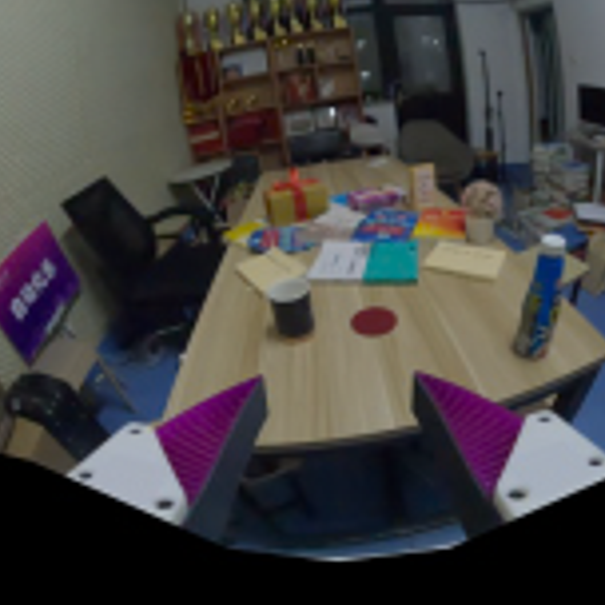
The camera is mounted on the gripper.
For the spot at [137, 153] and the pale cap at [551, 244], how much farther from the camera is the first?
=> by 1.83 m
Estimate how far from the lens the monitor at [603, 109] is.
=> It's roughly 1.59 m from the lens.
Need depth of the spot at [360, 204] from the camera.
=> The depth is 1.16 m.
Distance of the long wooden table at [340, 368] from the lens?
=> Its depth is about 0.59 m.
